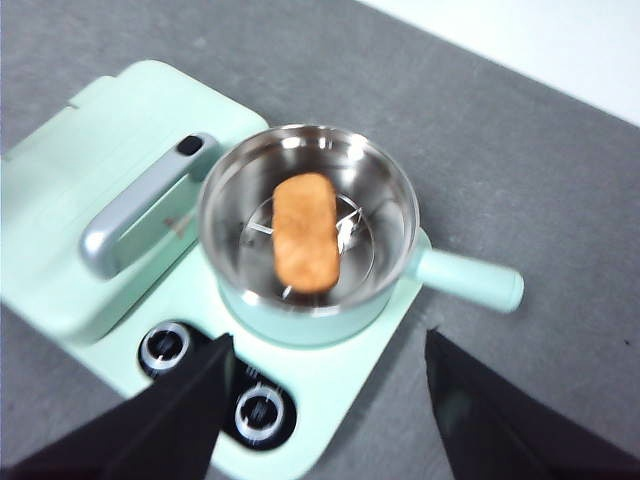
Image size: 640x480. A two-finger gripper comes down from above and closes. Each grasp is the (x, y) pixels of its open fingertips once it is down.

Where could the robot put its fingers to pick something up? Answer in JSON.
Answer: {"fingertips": [[228, 416], [292, 411]]}

